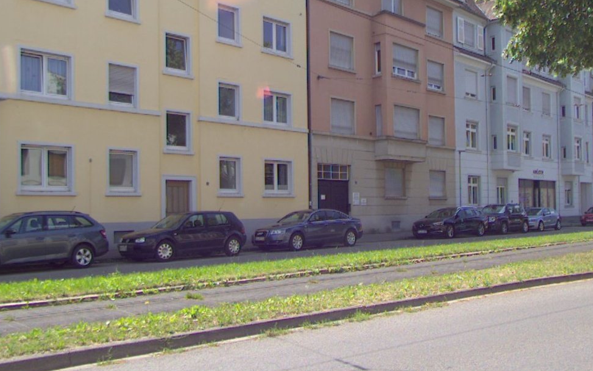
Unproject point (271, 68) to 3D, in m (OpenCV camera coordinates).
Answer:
(-1.10, -4.99, 26.63)

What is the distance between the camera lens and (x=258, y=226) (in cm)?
2108

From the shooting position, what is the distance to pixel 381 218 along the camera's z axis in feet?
105

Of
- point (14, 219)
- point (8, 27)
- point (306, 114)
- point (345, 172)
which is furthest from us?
point (345, 172)

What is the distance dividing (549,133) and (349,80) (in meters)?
24.5

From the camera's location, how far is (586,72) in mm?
53714

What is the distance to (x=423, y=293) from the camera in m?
8.55

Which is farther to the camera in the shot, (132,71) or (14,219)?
(132,71)

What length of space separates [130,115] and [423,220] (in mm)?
14159

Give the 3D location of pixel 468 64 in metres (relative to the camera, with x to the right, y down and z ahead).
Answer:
(11.21, -7.58, 39.19)

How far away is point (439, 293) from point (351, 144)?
2228 cm

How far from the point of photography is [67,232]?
51.7ft

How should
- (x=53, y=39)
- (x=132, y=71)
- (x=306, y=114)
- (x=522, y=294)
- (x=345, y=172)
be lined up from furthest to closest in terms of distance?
(x=345, y=172) → (x=306, y=114) → (x=132, y=71) → (x=53, y=39) → (x=522, y=294)

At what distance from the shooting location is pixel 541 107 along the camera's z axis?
46.5 m

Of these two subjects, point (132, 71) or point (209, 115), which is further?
point (209, 115)

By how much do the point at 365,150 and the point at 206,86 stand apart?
10268mm

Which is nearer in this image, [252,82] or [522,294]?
[522,294]

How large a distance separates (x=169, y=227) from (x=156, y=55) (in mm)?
7847

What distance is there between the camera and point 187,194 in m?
23.6

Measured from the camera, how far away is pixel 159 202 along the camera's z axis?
22.6 meters

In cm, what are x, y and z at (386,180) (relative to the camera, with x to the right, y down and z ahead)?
(492, -25, 3266)

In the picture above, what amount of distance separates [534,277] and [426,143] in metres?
25.7

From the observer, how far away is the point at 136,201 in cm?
2181
